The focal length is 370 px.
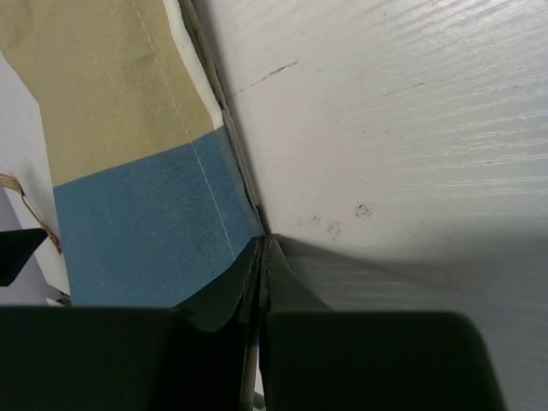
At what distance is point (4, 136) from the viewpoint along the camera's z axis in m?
0.48

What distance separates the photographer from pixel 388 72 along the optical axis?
8.9cm

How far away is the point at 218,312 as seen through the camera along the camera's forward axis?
0.07 meters

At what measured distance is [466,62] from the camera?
7.6 cm

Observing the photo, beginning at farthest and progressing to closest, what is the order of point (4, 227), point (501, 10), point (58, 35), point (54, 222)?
point (4, 227) → point (54, 222) → point (58, 35) → point (501, 10)

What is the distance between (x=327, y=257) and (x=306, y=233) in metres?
0.01

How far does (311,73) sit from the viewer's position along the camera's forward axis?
105 millimetres

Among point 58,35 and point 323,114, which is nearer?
point 323,114

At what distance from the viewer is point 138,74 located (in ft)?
0.54

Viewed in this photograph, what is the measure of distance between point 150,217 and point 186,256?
0.101 feet

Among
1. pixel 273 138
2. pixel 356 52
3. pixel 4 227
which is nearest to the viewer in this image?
pixel 356 52

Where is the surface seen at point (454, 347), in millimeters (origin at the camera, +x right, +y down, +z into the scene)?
(16, 13, 32)

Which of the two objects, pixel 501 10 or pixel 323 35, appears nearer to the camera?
pixel 501 10

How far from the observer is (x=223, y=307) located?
0.08 metres

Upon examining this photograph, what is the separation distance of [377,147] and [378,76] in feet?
0.06

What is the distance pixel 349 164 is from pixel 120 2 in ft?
0.41

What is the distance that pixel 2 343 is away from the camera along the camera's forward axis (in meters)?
0.03

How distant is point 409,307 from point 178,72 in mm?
120

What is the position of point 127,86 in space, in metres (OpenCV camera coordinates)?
(-0.069, -0.056, 0.171)

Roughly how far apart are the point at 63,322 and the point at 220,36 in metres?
0.12

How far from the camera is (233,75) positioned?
12.9 cm

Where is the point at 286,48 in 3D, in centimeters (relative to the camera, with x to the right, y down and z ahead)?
(0.4, -4.7, 10.8)

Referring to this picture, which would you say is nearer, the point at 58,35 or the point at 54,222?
the point at 58,35
